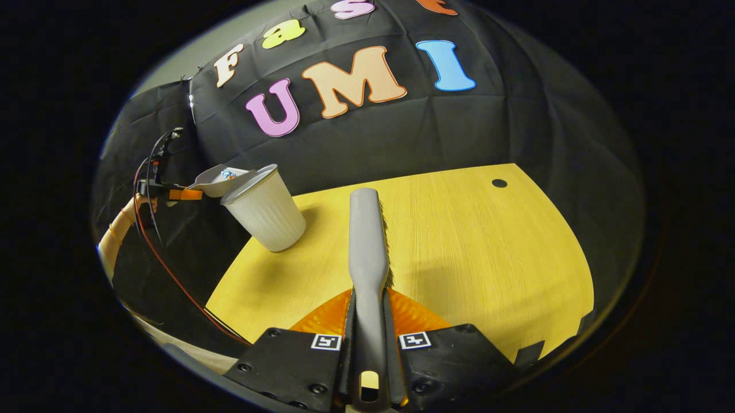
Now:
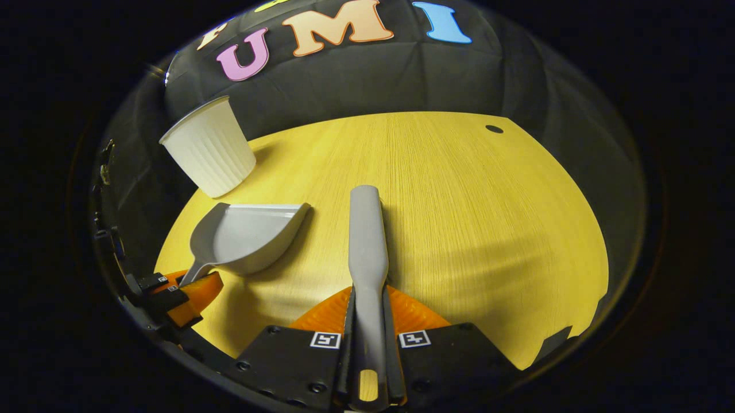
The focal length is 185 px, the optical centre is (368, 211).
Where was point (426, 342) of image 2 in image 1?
on the gripper
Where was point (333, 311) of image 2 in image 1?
on the gripper
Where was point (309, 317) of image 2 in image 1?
on the gripper
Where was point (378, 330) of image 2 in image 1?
on the gripper
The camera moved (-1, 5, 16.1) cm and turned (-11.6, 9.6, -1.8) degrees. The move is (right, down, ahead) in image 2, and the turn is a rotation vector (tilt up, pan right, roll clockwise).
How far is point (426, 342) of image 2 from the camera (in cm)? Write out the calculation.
In image 1: it moves with the camera, so can't triangulate
Depth ~ 5.7 cm
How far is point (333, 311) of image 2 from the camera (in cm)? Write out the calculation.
In image 1: it moves with the camera, so can't triangulate
Depth ~ 9.4 cm
